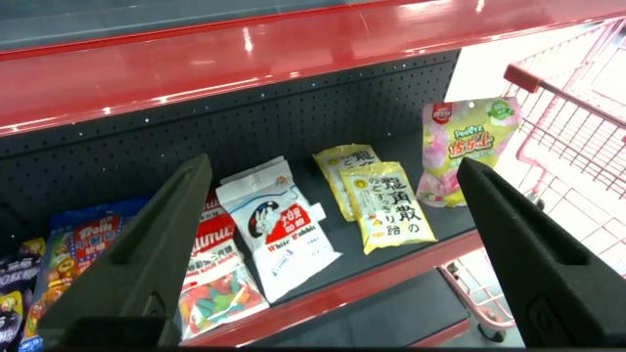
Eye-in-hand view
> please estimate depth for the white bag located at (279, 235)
Approximately 526 millimeters
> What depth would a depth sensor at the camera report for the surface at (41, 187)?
Approximately 517 millimeters
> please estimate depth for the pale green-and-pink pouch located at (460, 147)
Approximately 546 millimeters
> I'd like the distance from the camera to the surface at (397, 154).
Approximately 715 millimeters
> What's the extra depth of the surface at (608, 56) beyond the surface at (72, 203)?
Approximately 189 millimeters
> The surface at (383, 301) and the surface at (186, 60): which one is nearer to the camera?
The surface at (186, 60)
